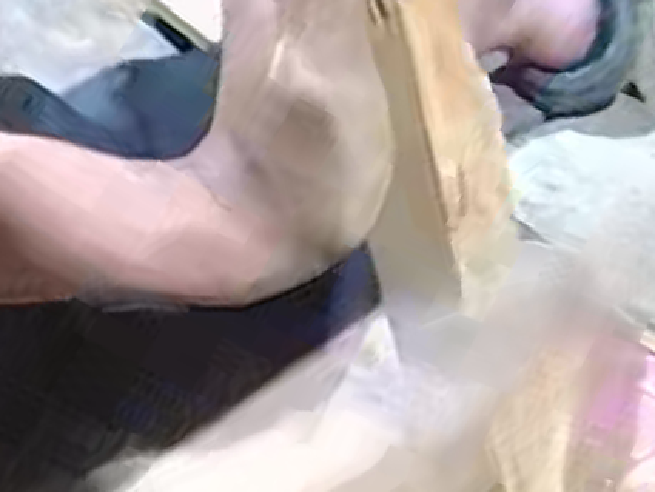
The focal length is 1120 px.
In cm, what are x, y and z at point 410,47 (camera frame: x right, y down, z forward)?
(2.1, -5.0, 28.9)

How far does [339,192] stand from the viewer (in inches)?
11.79

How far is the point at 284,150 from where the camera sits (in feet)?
0.978

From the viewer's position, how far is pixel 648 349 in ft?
1.853

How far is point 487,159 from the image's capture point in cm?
30.7

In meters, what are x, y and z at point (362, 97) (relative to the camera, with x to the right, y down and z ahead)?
(0.009, -0.036, 0.281)

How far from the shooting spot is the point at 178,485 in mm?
277

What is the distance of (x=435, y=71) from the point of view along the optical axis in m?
0.293

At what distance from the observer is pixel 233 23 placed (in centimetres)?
31.6

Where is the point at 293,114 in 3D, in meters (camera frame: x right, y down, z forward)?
(-0.008, -0.032, 0.289)

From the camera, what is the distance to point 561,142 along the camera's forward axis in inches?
27.31

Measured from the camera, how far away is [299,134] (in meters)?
0.292

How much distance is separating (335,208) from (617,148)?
433 millimetres
